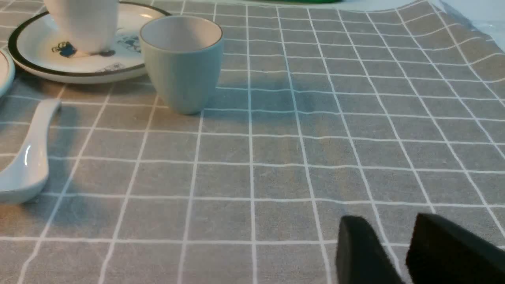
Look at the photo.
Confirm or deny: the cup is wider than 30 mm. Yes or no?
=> yes
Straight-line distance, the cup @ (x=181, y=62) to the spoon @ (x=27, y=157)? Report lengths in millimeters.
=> 147
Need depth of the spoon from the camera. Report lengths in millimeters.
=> 294
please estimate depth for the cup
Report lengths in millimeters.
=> 303
